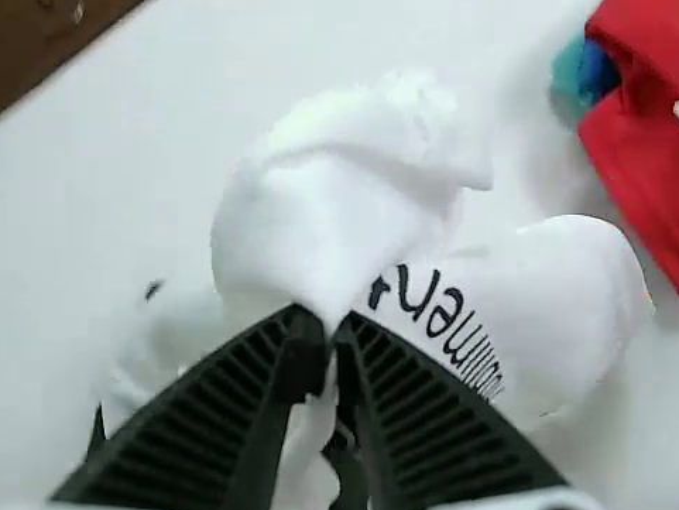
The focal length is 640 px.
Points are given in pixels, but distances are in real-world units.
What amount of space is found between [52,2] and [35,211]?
1040 mm

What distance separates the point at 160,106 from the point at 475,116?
0.219 meters

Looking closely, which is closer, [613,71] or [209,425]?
[209,425]

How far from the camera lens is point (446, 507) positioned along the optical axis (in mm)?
81

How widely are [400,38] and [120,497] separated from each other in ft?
1.302

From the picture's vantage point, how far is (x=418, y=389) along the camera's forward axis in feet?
0.341

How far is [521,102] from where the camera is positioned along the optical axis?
39.2 centimetres

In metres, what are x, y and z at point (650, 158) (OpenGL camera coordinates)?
(0.157, 0.048, -0.317)

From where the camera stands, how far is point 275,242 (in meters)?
0.142

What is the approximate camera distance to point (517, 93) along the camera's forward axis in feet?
1.297

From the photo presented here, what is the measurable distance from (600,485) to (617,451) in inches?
0.73

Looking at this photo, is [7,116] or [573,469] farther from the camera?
[7,116]

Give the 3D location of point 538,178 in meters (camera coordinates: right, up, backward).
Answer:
(0.118, 0.045, -0.372)

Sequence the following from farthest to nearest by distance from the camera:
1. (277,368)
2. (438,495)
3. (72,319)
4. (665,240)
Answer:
1. (72,319)
2. (665,240)
3. (277,368)
4. (438,495)

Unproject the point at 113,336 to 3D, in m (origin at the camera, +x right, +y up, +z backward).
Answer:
(-0.137, -0.050, -0.396)

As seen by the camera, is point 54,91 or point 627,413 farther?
point 54,91

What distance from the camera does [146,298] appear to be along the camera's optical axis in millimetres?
399

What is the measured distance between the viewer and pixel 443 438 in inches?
3.63

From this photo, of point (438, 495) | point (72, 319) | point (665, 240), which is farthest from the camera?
point (72, 319)

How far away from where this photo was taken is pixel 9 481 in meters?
0.380

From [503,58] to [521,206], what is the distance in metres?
0.107

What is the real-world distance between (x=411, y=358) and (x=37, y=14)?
1.413 meters

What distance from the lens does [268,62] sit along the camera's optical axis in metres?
0.446
